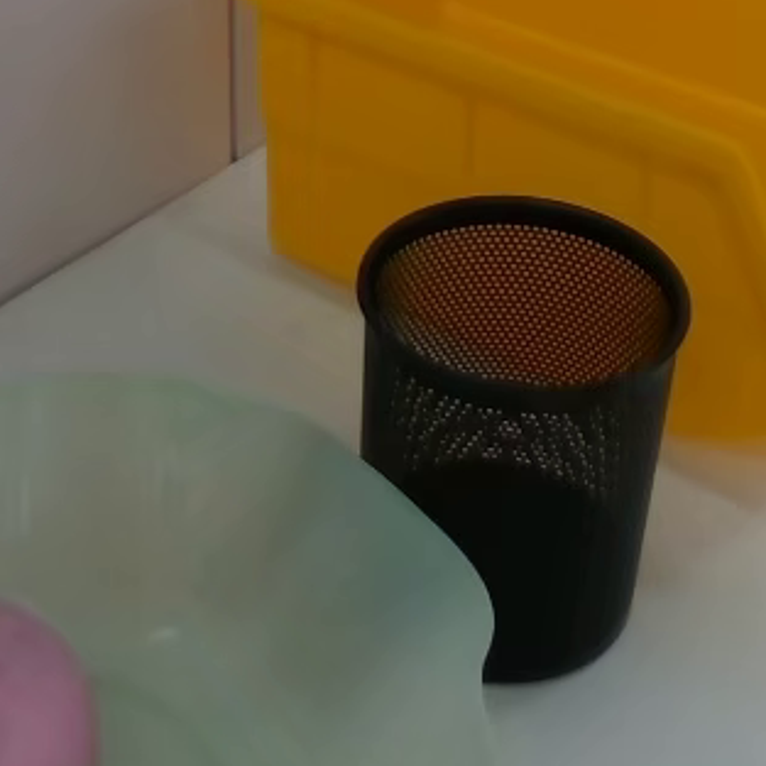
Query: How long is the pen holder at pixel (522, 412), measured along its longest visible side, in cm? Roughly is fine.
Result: 13
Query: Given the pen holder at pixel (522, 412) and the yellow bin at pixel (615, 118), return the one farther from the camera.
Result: yellow bin
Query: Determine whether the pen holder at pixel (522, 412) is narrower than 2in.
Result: No
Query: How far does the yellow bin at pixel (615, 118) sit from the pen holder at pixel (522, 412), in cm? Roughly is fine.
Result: 11
